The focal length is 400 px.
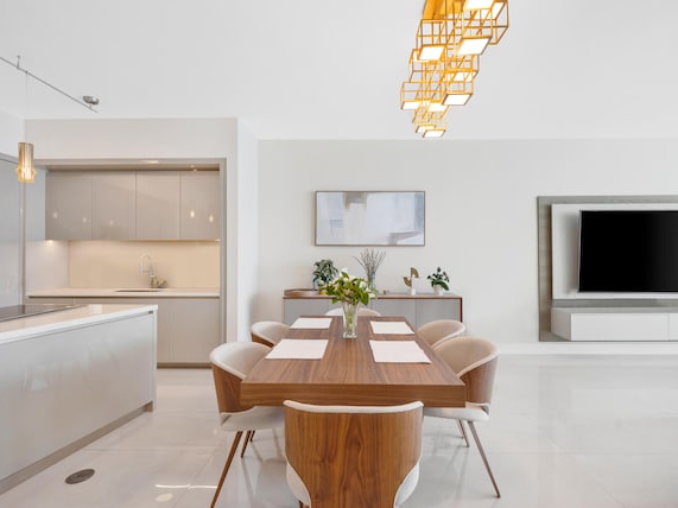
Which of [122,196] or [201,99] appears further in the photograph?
[122,196]

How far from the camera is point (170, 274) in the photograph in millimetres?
5085

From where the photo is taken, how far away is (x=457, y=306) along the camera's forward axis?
4.65m

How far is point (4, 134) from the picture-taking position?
422 centimetres

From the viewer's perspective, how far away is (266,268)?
526cm

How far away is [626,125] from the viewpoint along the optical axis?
182 inches

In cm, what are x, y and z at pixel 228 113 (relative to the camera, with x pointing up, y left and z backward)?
(150, 117, -429)

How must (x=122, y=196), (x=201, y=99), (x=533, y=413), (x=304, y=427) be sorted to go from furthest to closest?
(x=122, y=196) → (x=201, y=99) → (x=533, y=413) → (x=304, y=427)

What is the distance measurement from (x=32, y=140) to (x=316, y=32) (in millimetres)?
3646

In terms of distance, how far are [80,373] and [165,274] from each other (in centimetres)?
256

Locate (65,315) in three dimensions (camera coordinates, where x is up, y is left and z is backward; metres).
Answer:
(-0.42, 1.86, -2.76)

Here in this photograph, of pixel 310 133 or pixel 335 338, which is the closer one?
pixel 335 338

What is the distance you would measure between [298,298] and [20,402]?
2819mm

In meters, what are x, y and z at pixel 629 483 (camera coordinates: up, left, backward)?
(-1.29, -1.63, -2.21)

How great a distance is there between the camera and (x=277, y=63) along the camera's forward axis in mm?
3199

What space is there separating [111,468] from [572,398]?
12.0 ft

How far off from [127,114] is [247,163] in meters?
1.32

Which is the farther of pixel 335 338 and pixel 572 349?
pixel 572 349

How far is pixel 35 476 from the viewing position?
2.35 metres

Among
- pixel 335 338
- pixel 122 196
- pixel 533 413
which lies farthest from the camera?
pixel 122 196

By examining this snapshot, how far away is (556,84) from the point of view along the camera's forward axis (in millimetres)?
3552

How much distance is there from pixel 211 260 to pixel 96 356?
2421mm

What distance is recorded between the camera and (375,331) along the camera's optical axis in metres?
2.72
